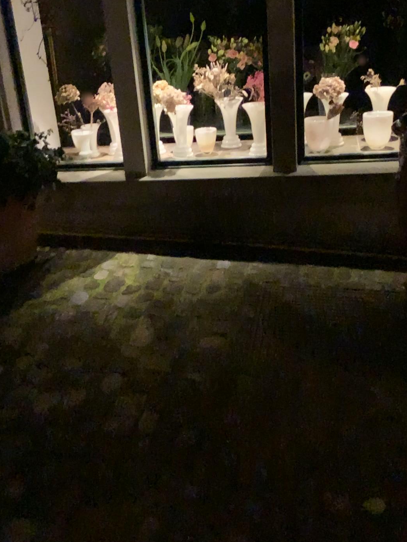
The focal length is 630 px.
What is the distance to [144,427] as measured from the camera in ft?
6.75

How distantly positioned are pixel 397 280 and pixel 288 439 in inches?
51.4

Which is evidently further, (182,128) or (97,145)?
(97,145)

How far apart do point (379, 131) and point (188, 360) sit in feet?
6.03

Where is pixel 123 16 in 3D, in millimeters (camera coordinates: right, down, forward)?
(-404, -1287, 3079)

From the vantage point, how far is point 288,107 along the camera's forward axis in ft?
10.6

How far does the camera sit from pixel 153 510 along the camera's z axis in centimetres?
174

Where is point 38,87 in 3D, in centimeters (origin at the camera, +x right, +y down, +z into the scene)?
(-103, -115, 382)

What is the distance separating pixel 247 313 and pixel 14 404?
1.05 meters

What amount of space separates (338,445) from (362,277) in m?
1.25

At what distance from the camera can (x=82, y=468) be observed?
1891 millimetres

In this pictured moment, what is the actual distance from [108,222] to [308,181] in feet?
3.68

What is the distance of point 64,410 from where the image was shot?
215cm

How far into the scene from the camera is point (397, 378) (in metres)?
2.29

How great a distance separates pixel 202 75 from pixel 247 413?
238 cm

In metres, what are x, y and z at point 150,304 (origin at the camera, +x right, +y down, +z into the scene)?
(-0.24, 0.15, 2.83)

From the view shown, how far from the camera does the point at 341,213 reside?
3235 millimetres

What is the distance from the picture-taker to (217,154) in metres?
3.45

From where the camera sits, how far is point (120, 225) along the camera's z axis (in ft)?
11.3
